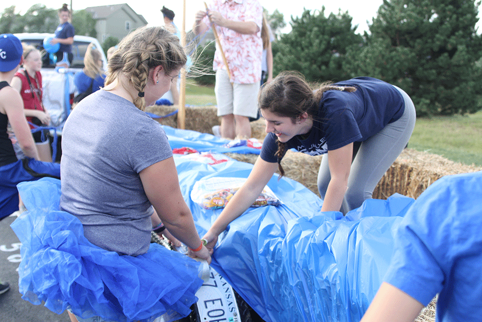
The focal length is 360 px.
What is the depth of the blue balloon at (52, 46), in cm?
609.0
